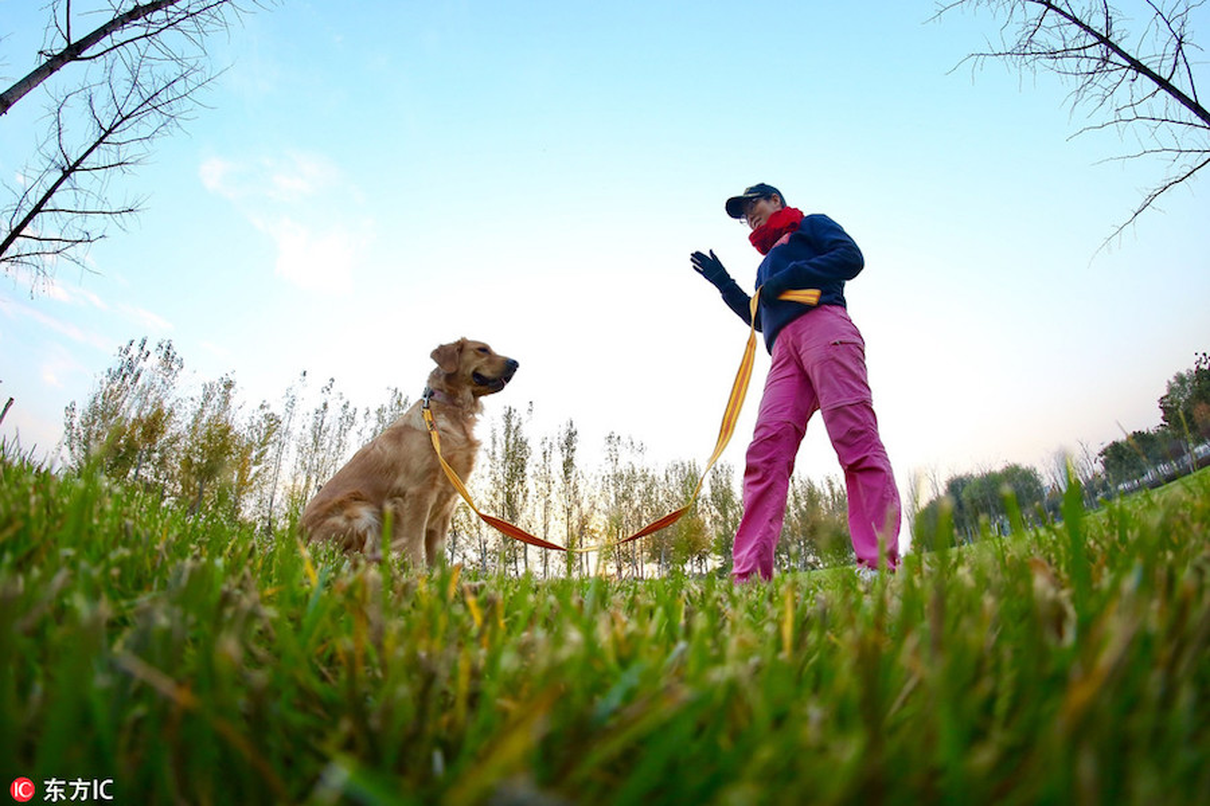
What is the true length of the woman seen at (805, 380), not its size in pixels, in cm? 153.2
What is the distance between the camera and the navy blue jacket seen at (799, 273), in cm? 288.7
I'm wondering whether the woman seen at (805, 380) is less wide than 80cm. Yes
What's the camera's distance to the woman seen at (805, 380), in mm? 2942
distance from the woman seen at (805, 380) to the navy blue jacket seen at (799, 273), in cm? 42.7
